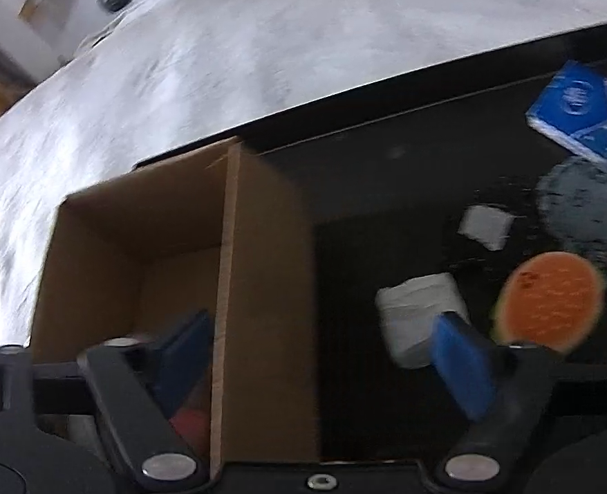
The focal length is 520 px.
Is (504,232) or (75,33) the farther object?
(75,33)

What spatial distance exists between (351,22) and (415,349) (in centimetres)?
29.5

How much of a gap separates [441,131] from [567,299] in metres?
0.140

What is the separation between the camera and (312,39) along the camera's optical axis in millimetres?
425

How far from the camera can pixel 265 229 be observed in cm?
25.1

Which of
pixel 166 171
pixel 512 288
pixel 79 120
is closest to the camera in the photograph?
pixel 512 288

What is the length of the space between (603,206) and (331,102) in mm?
181

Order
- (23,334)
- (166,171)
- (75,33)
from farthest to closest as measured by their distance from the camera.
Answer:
1. (75,33)
2. (23,334)
3. (166,171)

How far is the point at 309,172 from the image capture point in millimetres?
342

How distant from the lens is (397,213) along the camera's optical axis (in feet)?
0.974

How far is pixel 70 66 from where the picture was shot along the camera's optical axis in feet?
2.172

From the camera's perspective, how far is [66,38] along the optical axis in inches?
74.33

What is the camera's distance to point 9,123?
0.684 metres

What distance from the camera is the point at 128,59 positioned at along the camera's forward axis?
576 millimetres

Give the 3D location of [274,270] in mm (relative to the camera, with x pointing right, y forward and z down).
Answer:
(-14, 250, 11)

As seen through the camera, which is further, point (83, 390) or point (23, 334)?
point (23, 334)

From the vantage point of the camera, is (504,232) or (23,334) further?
(23,334)

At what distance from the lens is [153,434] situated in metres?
0.073

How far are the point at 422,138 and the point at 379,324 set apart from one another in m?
0.119

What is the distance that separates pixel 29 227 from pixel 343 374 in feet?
1.364

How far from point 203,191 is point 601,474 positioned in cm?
25.3

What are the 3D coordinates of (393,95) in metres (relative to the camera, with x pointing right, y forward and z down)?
(0.057, 0.313, -0.095)

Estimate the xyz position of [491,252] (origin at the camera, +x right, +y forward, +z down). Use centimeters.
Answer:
(9.6, 25.2, 0.4)
